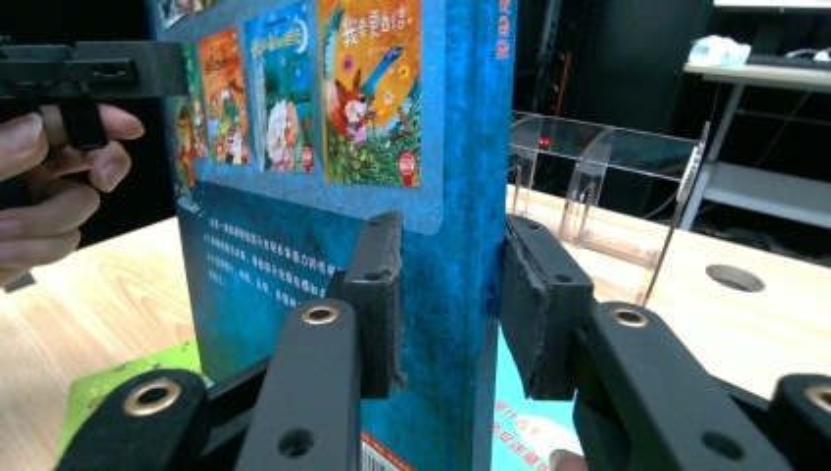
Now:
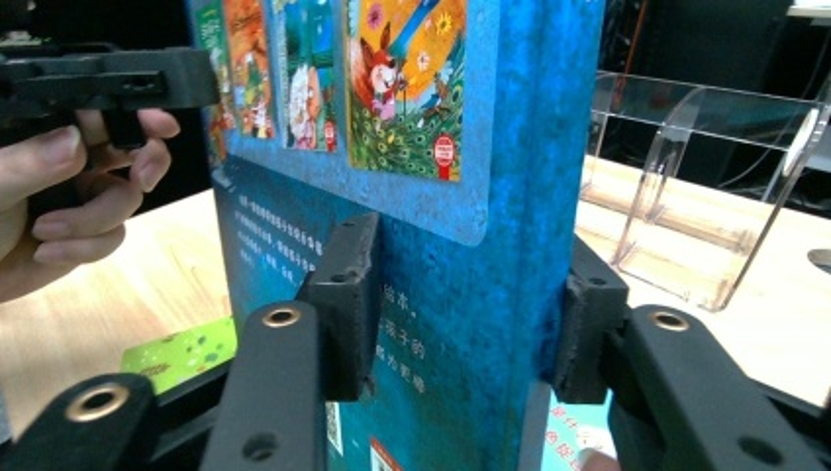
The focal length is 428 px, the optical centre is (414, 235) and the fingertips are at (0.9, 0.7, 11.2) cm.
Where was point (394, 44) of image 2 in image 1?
[365, 84]
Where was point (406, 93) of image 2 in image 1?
[375, 121]
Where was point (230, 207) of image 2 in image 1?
[198, 230]
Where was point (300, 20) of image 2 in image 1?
[279, 64]
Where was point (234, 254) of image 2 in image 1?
[201, 276]
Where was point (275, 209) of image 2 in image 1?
[249, 226]
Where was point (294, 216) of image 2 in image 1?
[271, 231]
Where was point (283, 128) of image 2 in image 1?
[260, 154]
